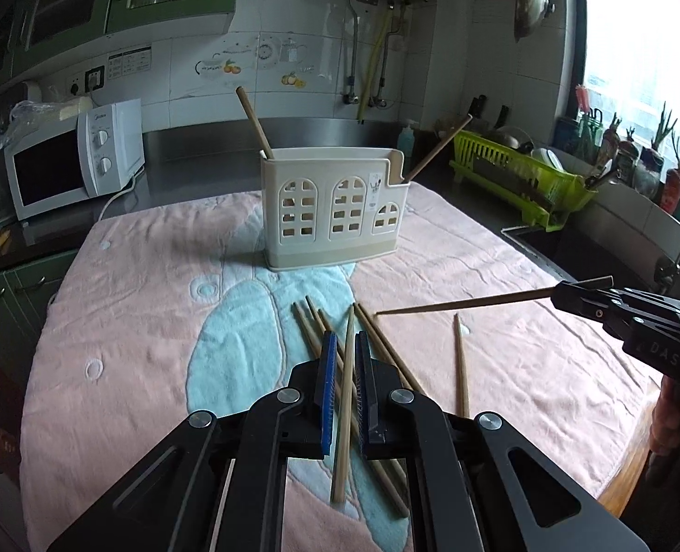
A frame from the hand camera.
Let me know the depth of the green dish rack at (x=521, y=181). Reply in plain English.
Answer: About 63.3 centimeters from the camera.
Where along the depth axis is the cream utensil holder at (x=333, y=212), counting from the camera? Reply in plain English.
Answer: The depth is 34.1 centimeters.
Could you figure out which of the surface at (x=380, y=41) and the surface at (x=383, y=121) is farther away? Reply in plain English.
Answer: It would be the surface at (x=383, y=121).
Work out how far the surface at (x=166, y=167) is from the camera's viewpoint. Reply in plain English.
Answer: Looks like 78.7 centimeters.
Camera distance of the surface at (x=272, y=258)? Reply in plain English.
Answer: Around 35.9 centimeters.
How far is the surface at (x=302, y=297) from me, looking through this camera? Reply in plain English.
Answer: Roughly 32.5 centimeters.
distance camera the surface at (x=336, y=159)
Reply in plain English.
Answer: I'd estimate 29.9 centimeters.
